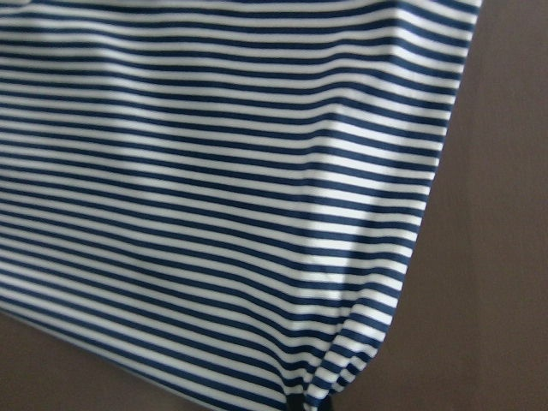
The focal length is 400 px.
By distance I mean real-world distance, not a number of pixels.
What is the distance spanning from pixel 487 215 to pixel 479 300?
1.42 inches

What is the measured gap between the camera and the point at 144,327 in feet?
0.64

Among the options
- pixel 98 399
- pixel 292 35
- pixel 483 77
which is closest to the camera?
pixel 483 77

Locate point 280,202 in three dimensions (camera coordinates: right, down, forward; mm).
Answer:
(2, -1, 182)

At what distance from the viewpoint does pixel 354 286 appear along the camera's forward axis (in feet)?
0.56

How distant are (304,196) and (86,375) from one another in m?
0.15

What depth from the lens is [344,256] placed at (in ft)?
0.57

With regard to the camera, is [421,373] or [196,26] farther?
[196,26]

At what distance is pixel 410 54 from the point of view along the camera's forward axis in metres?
0.17

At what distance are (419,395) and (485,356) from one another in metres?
0.03

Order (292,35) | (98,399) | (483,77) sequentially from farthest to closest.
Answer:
(98,399)
(292,35)
(483,77)

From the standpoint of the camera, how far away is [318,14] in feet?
0.59

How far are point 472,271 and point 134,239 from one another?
0.16 m

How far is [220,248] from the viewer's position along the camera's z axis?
0.19 meters

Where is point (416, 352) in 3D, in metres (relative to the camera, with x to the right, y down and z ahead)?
(0.062, 0.065, 0.174)

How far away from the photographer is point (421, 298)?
0.17 m

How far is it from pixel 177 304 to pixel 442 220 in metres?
0.13

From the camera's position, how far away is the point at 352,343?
0.17m

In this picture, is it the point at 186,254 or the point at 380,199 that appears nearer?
the point at 380,199

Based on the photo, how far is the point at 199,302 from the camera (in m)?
0.19

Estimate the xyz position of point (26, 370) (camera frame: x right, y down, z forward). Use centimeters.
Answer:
(-13.6, 9.1, 21.5)

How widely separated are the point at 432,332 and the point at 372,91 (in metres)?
0.11

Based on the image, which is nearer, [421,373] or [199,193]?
[421,373]
